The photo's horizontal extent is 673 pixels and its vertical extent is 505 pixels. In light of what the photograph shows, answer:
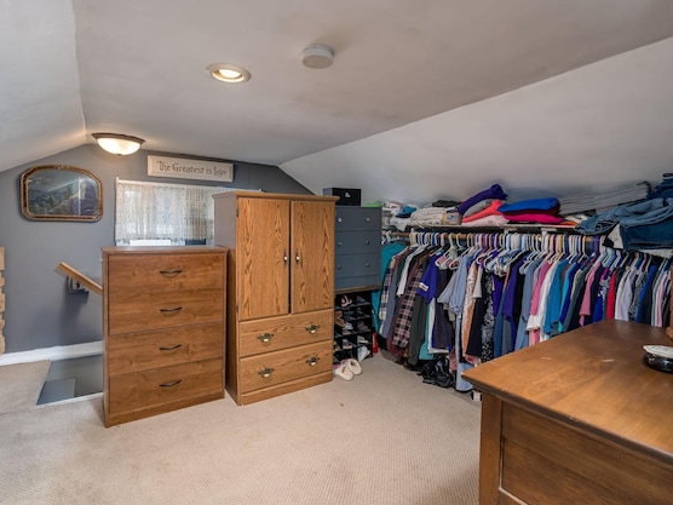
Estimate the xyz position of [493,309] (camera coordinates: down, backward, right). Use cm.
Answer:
(41, -275, 113)

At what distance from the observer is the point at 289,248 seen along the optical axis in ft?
9.47

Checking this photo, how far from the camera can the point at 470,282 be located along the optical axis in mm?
2870

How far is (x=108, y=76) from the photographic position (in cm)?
203

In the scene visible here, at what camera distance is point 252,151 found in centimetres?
399

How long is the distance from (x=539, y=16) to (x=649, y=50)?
0.64 m

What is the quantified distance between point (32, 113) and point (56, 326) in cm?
225

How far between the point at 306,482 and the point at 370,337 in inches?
73.7

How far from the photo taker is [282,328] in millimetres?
2889

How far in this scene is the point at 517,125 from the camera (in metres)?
2.41

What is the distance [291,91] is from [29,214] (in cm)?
289

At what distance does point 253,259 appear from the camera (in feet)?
9.01

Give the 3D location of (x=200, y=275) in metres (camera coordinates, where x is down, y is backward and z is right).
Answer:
(0.16, -2.66, -0.95)

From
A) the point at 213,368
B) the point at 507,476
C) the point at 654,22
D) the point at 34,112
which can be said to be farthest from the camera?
the point at 213,368

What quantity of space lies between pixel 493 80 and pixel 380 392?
2.26m

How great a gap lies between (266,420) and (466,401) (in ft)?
4.78

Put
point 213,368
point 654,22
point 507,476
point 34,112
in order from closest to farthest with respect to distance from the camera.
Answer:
point 507,476 → point 654,22 → point 34,112 → point 213,368

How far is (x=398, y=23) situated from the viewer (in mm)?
1491

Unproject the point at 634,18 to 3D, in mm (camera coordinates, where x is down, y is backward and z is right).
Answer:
(-872, -1433, 1114)

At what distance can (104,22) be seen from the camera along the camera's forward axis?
149cm

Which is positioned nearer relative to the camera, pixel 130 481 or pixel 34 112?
pixel 130 481

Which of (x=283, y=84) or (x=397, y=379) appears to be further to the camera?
(x=397, y=379)
